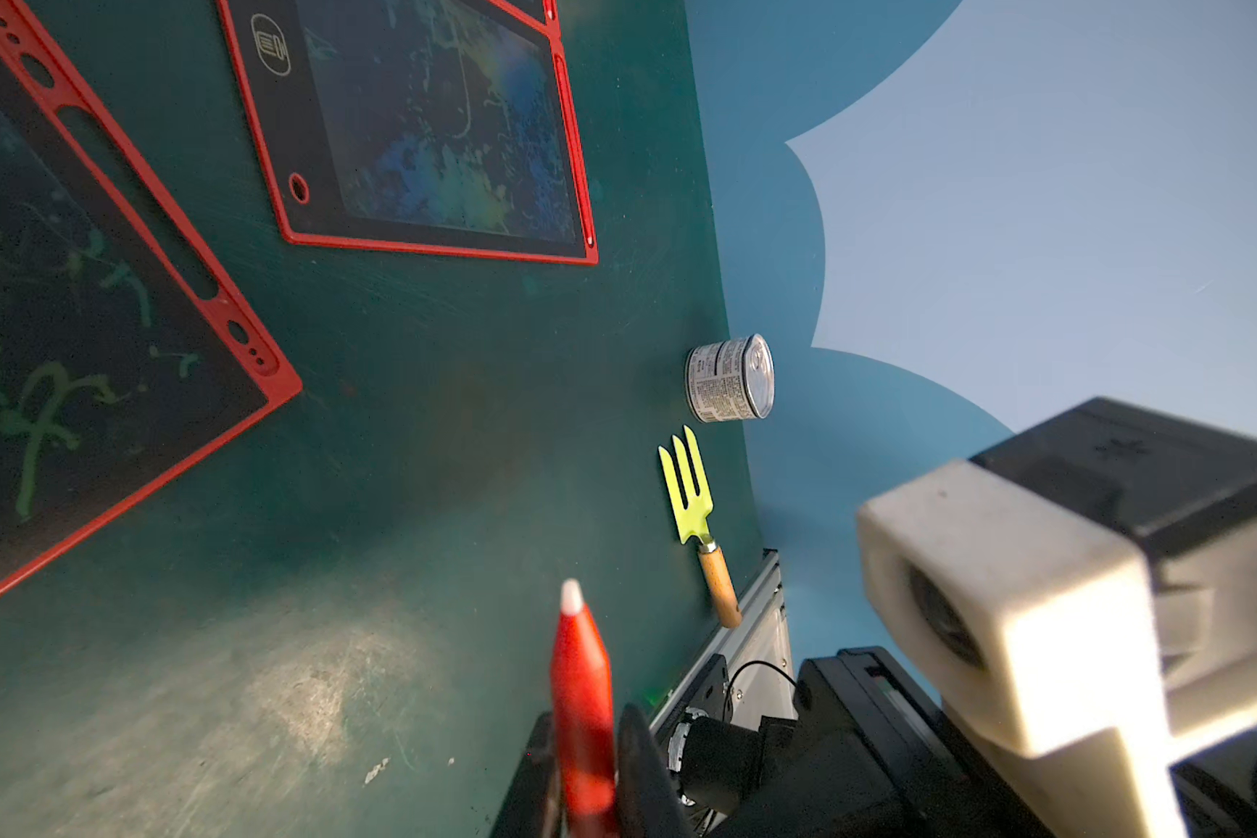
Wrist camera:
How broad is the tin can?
Looks like 3.4 inches.
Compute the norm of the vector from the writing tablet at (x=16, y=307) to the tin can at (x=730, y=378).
Around 16.3 inches, point to point.
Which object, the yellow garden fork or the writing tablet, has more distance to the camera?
The yellow garden fork, by depth.
